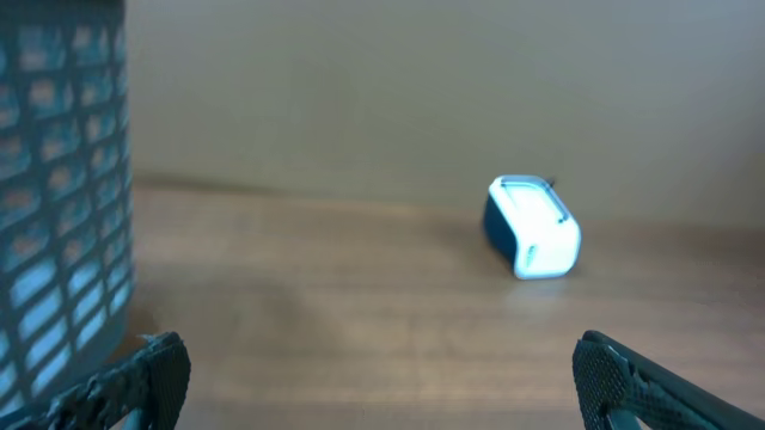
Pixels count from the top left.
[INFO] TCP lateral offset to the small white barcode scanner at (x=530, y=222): 7.0 inches to the right
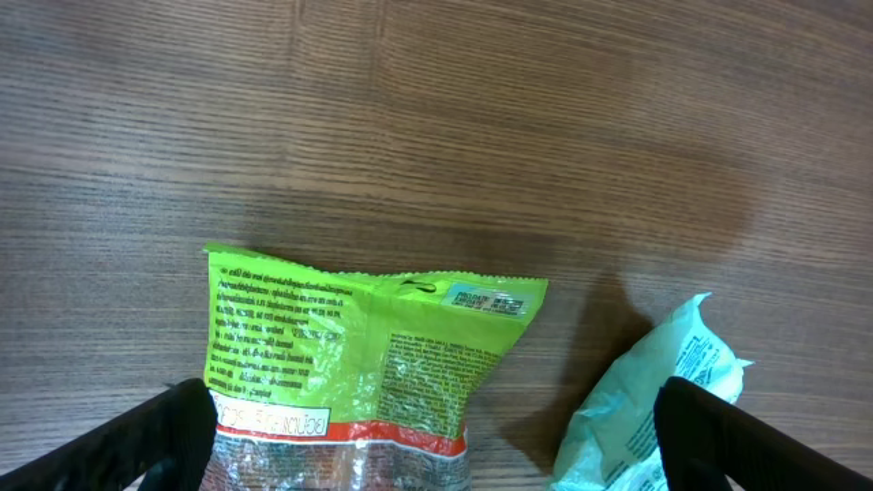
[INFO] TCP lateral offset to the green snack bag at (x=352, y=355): 1.3 inches to the left
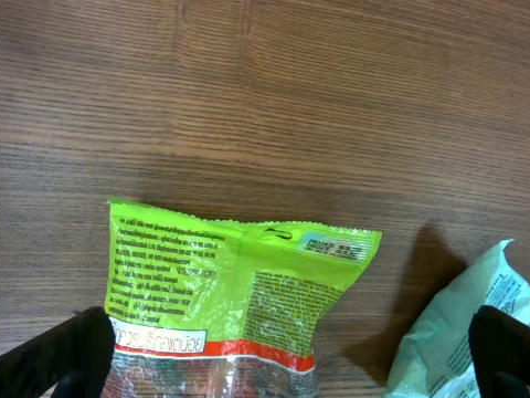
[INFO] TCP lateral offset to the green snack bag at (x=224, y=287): 1.3 inches to the left
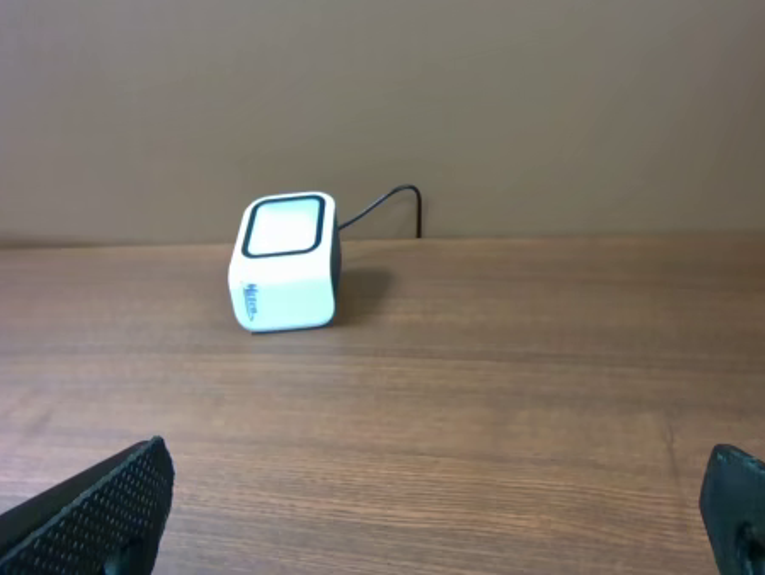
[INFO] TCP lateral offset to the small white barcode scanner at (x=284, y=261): 5.2 inches to the left
